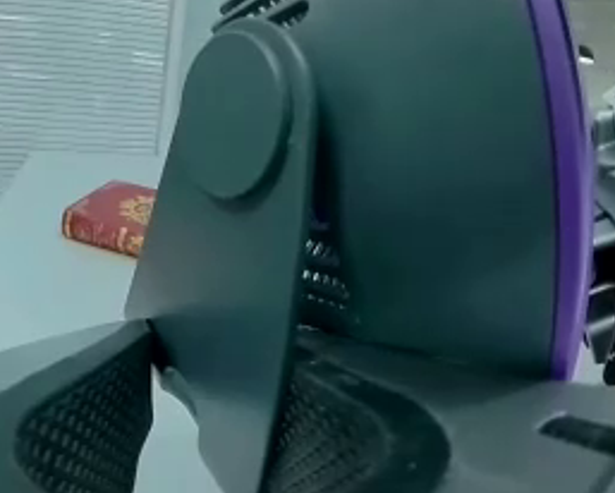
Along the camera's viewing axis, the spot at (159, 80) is 35.3 inches out.
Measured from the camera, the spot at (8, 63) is 25.4 inches away.
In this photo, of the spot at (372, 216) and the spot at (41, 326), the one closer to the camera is the spot at (372, 216).
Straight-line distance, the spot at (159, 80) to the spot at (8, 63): 17.4 inches.
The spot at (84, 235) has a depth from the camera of 19.3 inches.
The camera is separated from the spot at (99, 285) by 17.0 inches.
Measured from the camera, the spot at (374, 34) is 2.5 inches away.
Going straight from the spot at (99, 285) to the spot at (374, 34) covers 18.7 inches.
